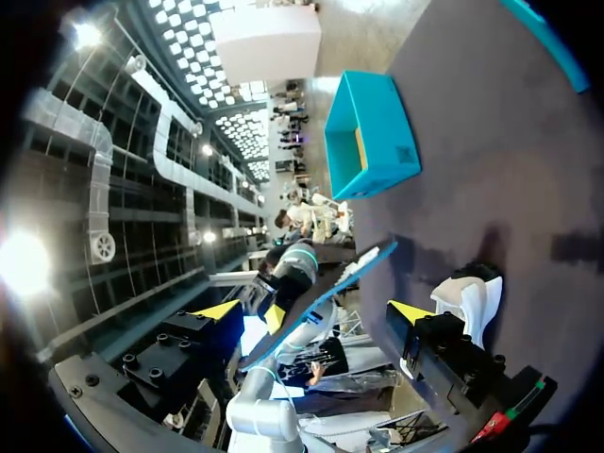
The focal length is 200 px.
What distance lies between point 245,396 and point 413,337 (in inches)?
23.20

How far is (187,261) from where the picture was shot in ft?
18.026

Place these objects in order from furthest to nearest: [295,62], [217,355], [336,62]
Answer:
[295,62] → [336,62] → [217,355]

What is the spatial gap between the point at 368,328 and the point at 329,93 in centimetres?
426.6

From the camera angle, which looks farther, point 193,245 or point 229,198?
point 229,198

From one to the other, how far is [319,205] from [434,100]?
2456 mm

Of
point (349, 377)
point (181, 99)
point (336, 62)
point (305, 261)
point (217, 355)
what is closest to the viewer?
point (217, 355)

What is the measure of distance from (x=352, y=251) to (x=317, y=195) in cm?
84.0

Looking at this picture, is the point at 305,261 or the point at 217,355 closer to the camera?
the point at 217,355

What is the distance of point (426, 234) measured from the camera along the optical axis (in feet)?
1.378

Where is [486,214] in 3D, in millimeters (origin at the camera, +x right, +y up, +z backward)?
(279, 28, -234)

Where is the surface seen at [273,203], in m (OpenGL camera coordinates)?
(-1.559, 1.065, -7.214)

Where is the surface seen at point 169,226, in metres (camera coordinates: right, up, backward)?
(-4.341, 0.181, -4.764)

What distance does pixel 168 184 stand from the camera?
4.598 metres

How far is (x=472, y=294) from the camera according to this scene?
0.668ft

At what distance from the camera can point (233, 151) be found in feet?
23.181

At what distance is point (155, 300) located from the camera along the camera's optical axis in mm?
3817

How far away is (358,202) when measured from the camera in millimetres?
887

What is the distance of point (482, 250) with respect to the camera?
24.8cm

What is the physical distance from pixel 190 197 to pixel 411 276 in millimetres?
6643

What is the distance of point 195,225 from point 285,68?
562.5 centimetres

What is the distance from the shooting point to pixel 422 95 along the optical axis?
1.041 feet

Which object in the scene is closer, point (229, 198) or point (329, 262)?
point (329, 262)
